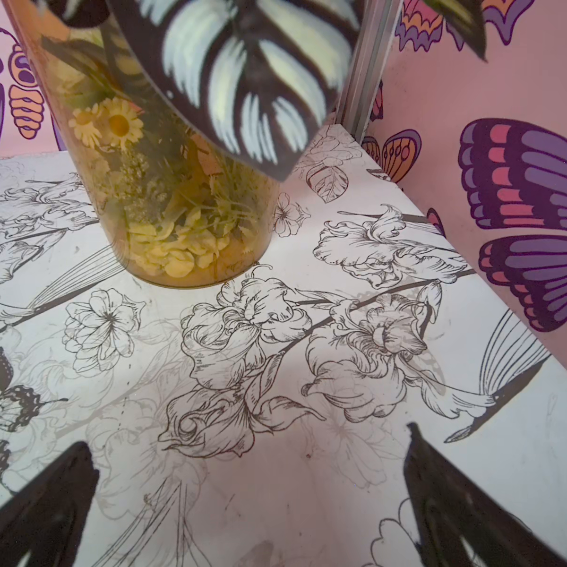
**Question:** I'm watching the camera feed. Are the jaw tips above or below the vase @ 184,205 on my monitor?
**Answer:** below

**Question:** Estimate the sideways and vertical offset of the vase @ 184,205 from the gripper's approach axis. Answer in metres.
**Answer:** left 0.042 m, then up 0.036 m

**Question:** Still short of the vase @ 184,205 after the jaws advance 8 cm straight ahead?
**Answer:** yes

